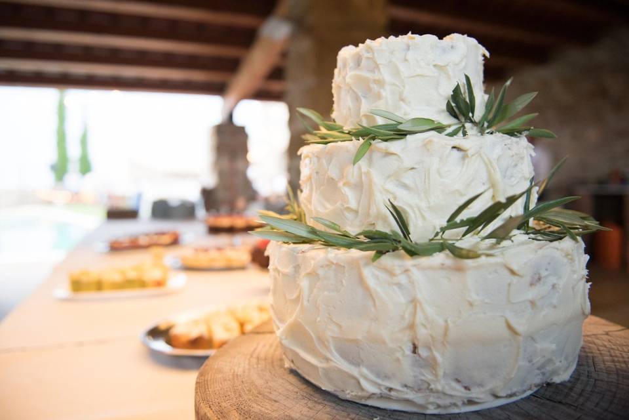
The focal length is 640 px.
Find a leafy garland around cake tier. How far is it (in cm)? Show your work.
Position in the image: (390, 242)
Endpoints: (256, 234), (607, 229)
Size in the image = √((607 - 256)² + (234 - 229)²) = 351 px
True size ≈ 33.3 cm
Depth = focal length × true size / size in the image = 640 × 33.3 / 351 = 60.7 cm
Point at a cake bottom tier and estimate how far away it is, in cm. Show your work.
Position in the image: (430, 322)
Endpoints: (273, 322), (582, 322)
Size in the image = 582 - 273 = 309 px
True size ≈ 27.9 cm
Depth = focal length × true size / size in the image = 640 × 27.9 / 309 = 57.8 cm
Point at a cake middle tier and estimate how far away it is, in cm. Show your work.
Position in the image: (414, 179)
Endpoints: (302, 191), (532, 169)
Size in the image = √((532 - 302)² + (191 - 169)²) = 231 px
True size ≈ 22.0 cm
Depth = focal length × true size / size in the image = 640 × 22.0 / 231 = 61.0 cm
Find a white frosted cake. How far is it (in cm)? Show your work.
Position in the image: (438, 292)
Endpoints: (381, 40), (454, 410)
Size in the image = √((454 - 381)² + (410 - 40)²) = 377 px
True size ≈ 35.2 cm
Depth = focal length × true size / size in the image = 640 × 35.2 / 377 = 59.8 cm
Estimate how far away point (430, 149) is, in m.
0.60
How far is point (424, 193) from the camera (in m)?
0.60
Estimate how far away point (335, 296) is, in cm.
59.7
